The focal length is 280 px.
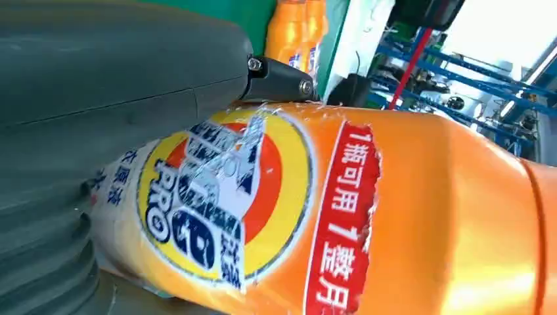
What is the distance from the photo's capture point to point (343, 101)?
3.086 ft

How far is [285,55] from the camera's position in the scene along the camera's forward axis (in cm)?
49.1
